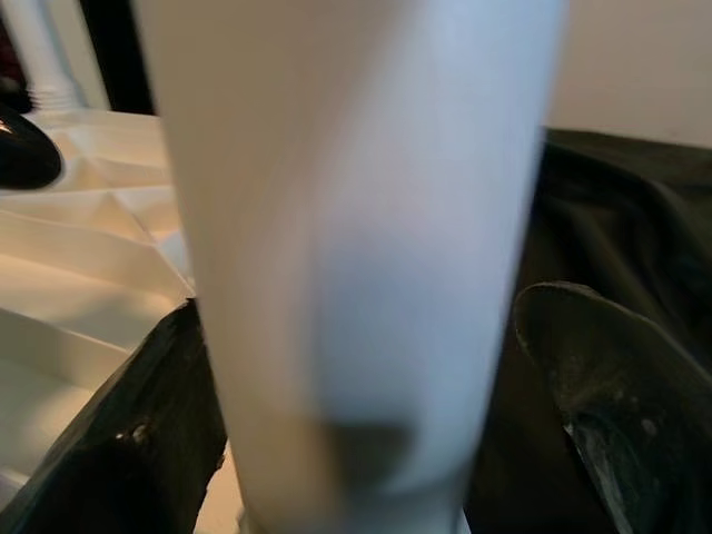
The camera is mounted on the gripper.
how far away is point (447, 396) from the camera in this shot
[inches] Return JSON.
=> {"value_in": 2.5}
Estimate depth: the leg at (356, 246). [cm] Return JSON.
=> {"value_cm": 5.1}
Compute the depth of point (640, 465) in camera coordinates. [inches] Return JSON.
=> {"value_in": 2.5}
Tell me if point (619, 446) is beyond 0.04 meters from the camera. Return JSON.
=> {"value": true}
